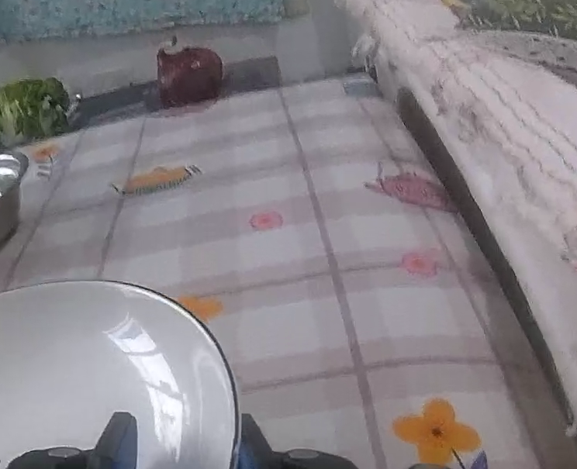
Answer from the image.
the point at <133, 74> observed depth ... 214 centimeters
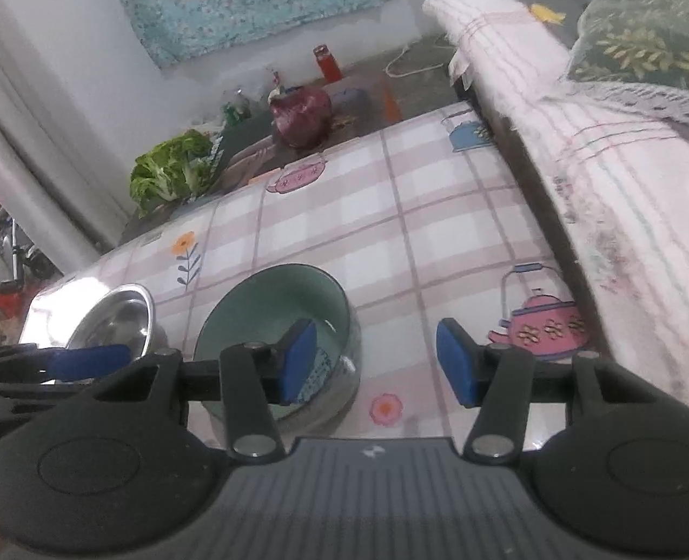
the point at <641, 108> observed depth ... 20 centimeters
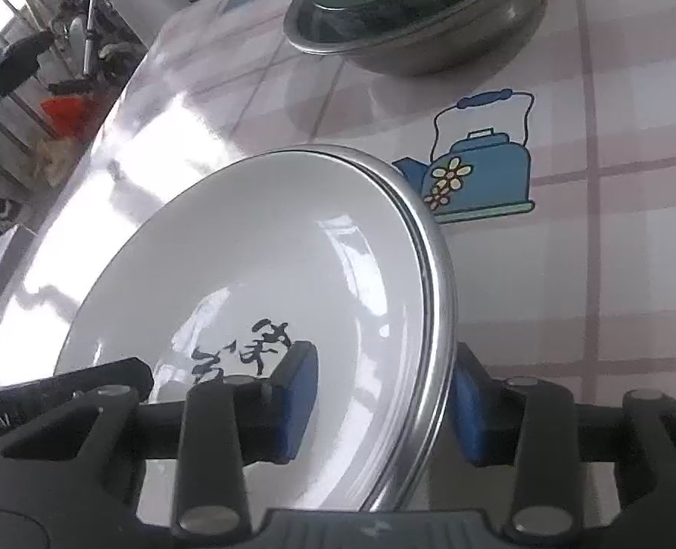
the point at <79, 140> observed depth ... 211 centimeters
